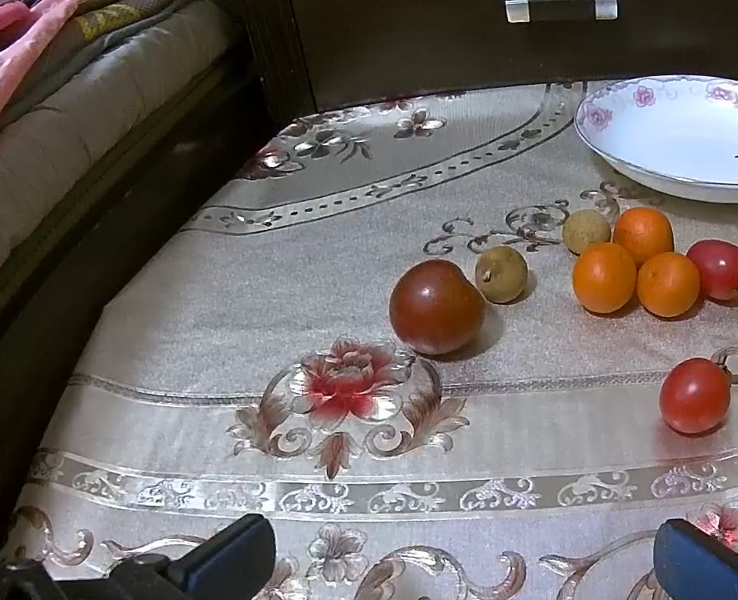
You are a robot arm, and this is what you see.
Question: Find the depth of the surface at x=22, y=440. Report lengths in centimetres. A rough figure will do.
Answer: 25 centimetres.

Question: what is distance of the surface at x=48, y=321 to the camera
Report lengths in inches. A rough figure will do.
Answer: 11 inches.

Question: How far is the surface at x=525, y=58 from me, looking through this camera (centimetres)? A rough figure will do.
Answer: 45 centimetres.

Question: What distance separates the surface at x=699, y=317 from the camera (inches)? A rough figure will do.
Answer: 10 inches.

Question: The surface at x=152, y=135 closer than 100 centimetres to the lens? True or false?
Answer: True.

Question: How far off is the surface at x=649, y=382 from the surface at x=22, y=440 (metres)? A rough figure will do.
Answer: 0.30 metres.

